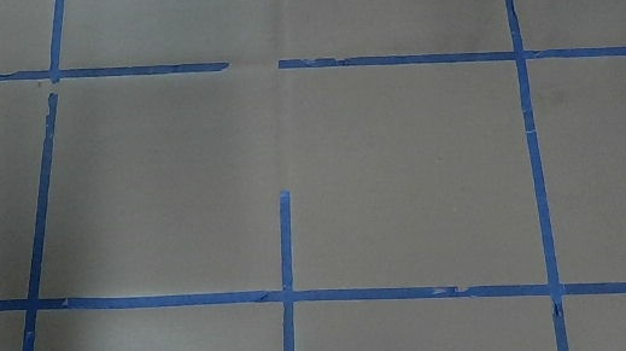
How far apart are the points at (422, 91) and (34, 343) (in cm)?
44.9
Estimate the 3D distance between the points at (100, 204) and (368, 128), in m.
0.28
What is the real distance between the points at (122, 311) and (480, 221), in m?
0.35
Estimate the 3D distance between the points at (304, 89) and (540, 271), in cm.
28.6
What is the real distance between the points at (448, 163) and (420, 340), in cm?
17.3
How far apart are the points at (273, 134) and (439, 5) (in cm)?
22.9
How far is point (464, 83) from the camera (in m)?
0.86
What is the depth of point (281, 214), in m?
0.81
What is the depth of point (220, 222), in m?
0.82
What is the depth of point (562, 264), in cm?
78.4
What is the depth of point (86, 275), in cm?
80.1
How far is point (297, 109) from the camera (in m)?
0.86
